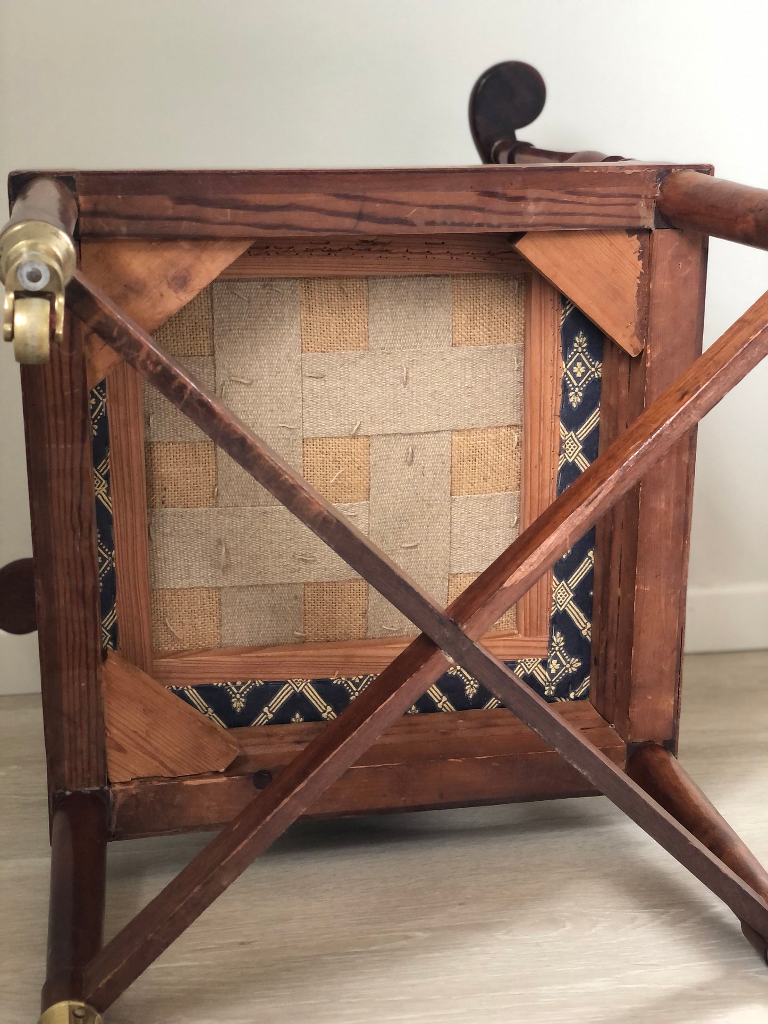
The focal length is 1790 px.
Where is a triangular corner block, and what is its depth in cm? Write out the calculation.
Pixel: (151, 280)
Opposite edges: (87, 341), (249, 238)
Size in pixels = √((249 - 87)² + (341 - 238)²) = 192 px
Actual size ≈ 10.5 cm
Distance from the camera = focal length × actual size / size in pixels = 1790 × 10.5 / 192 = 97.9 cm
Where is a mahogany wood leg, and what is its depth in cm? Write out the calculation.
Pixel: (75, 897)
Opposite edges: (62, 1018), (85, 793)
Size in pixels = √((85 - 62)² + (1018 - 793)²) = 226 px
Actual size ≈ 12.5 cm
Distance from the camera = focal length × actual size / size in pixels = 1790 × 12.5 / 226 = 99.0 cm
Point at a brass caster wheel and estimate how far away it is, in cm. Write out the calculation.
Pixel: (32, 330)
Opposite edges: (32, 298), (32, 363)
Size in pixels = 363 - 298 = 65 px
Actual size ≈ 2.9 cm
Distance from the camera = focal length × actual size / size in pixels = 1790 × 2.9 / 65 = 79.9 cm
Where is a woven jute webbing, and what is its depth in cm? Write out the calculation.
Pixel: (351, 437)
Opposite edges: (154, 621), (523, 278)
Size in pixels = √((523 - 154)² + (621 - 278)²) = 504 px
Actual size ≈ 30.2 cm
Distance from the camera = focal length × actual size / size in pixels = 1790 × 30.2 / 504 = 107.3 cm
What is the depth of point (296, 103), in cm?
134.8
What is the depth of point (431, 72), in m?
1.362
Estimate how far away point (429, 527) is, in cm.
109.6
